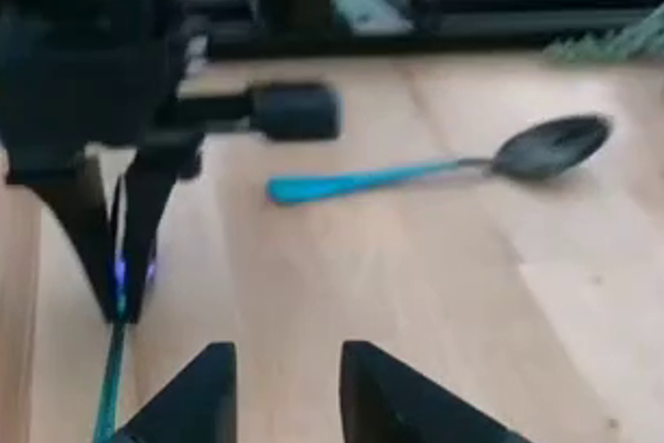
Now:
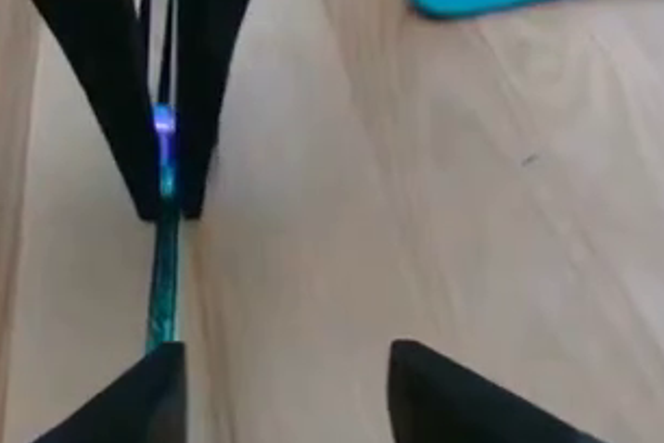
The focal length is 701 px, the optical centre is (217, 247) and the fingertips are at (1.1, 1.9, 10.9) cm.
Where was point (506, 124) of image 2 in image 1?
[314, 272]
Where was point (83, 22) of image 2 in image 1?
[78, 226]
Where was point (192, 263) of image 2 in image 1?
[132, 350]
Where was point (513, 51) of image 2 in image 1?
[324, 225]
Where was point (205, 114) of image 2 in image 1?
[140, 262]
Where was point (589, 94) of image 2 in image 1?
[364, 253]
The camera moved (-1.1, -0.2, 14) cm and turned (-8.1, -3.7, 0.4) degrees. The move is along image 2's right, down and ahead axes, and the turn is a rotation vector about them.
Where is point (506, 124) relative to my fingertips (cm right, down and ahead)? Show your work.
Same point in image 1: (314, 272)
Lens distortion: small
Without the rotation = (314, 272) rotated by (8.1, 3.7, -0.4) degrees = (361, 171)
Disparity in x = 361 - 506 = -145 px
Pixels from centre = 361 - 217 = 144 px
Depth = (focal length * move right - pixels from centre * move ahead) / disparity = (701 * (-1.1) - 144 * 14) / (-145) = (-771.1 - 2016) / (-145) = -2787.1 / (-145) = 19.2 cm
Right of the camera = (x - centre x) * depth / focal length = (506 - 217) * 19.2 / 701 = 7.9 cm
Down from the camera = (y - centre y) * depth / focal length = (124 - 247) * 19.2 / 701 = -3.4 cm
Offset = (right, down, depth) - fingertips = (7.9, -3.4, 19.2) - (1.1, 1.9, 10.9) = (6.8, -5.3, 8.3) cm
If I closed now, would that point be between the fingertips? no
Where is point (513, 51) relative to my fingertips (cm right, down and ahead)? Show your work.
Same point in image 1: (324, 225)
Lens distortion: small
Without the rotation = (324, 225) rotated by (8.1, 3.7, -0.4) degrees = (372, 123)
Disparity in x = 372 - 513 = -141 px
Pixels from centre = 372 - 217 = 155 px
Depth = (focal length * move right - pixels from centre * move ahead) / disparity = (701 * (-1.1) - 155 * 14) / (-141) = (-771.1 - 2170) / (-141) = -2941.1 / (-141) = 20.9 cm
Right of the camera = (x - centre x) * depth / focal length = (513 - 217) * 20.9 / 701 = 8.8 cm
Down from the camera = (y - centre y) * depth / focal length = (51 - 247) * 20.9 / 701 = -5.8 cm
Offset = (right, down, depth) - fingertips = (8.8, -5.8, 20.9) - (1.1, 1.9, 10.9) = (7.7, -7.7, 10.0) cm
If I closed now, would that point be between the fingertips? no
